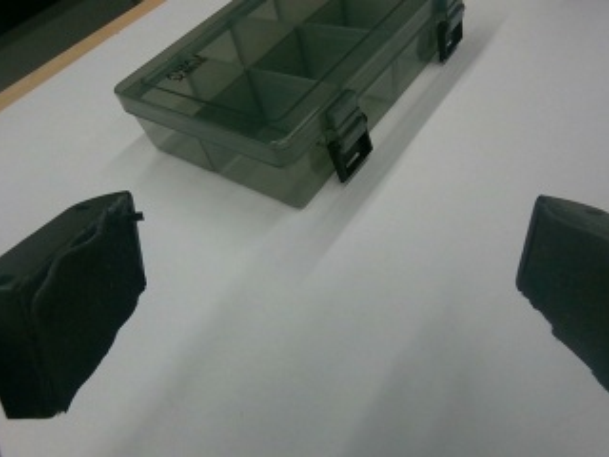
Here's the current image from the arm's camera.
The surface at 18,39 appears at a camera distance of 57.5 inches.
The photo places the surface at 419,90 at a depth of 10.0 inches.
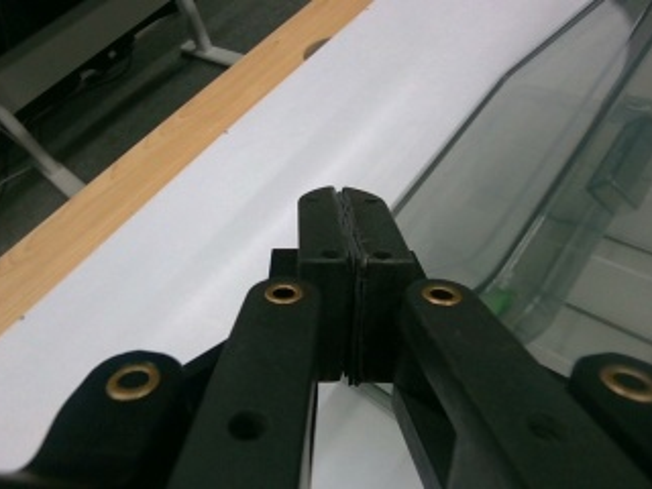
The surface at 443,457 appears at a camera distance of 2.8 inches.
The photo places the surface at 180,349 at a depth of 9.8 inches.
